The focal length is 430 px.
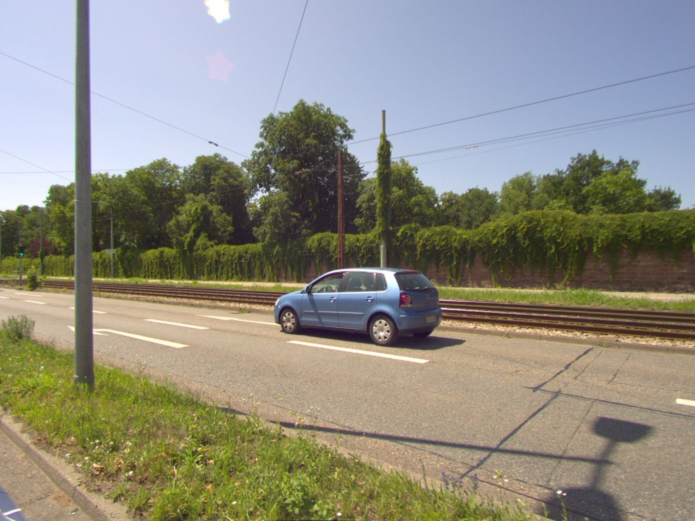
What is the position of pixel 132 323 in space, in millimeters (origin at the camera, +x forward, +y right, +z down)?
(11128, -5685, 1625)

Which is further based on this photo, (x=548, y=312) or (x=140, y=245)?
(x=140, y=245)

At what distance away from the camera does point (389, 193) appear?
26231mm

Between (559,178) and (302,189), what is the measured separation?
159ft

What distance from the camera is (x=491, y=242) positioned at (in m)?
22.5

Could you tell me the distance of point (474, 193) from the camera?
80.5 m

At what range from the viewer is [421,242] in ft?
81.3

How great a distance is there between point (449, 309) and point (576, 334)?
3148 mm

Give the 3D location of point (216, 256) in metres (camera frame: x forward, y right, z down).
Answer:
(36.24, -11.16, -0.33)

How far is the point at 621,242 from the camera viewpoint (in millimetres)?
19308

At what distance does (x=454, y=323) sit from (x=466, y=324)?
18 cm

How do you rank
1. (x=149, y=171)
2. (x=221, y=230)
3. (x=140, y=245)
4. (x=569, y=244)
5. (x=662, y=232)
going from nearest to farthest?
(x=662, y=232) → (x=569, y=244) → (x=221, y=230) → (x=140, y=245) → (x=149, y=171)

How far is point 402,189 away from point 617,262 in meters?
15.0

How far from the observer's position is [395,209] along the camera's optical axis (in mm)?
29503

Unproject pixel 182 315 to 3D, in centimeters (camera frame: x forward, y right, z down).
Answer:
(1324, -517, 167)

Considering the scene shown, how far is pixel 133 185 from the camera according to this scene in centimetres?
4976

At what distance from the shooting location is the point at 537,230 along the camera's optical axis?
69.6 ft

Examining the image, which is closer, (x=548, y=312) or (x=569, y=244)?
(x=548, y=312)

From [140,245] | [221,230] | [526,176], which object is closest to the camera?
[221,230]

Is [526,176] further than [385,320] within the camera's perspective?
Yes

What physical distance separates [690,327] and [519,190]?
6208cm

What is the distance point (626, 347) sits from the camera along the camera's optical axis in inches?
311

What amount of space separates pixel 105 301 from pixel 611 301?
67.3ft
